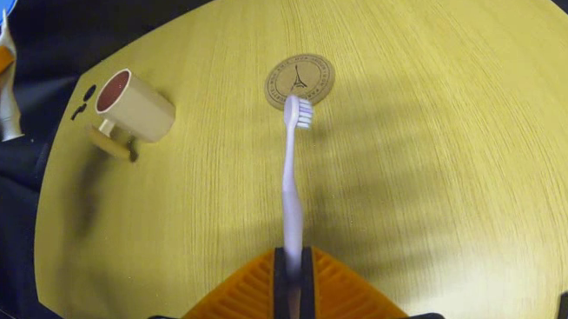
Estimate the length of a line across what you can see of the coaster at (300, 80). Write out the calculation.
True size ≈ 8.8 cm
Edge pixels: (265, 85), (333, 74)
Size in the image = sqrt((333 - 265)^2 + (85 - 74)^2) = 69 px
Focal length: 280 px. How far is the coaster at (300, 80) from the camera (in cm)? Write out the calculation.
Depth = focal length * true size / size in the image = 280 * 8.8 / 69 = 35.7 cm
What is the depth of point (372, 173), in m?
0.25
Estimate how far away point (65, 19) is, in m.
0.44
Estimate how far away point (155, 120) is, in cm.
35.4
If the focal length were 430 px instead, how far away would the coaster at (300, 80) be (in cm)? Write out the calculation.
Depth = focal length * true size / size in the image = 430 * 8.8 / 69 = 54.8 cm
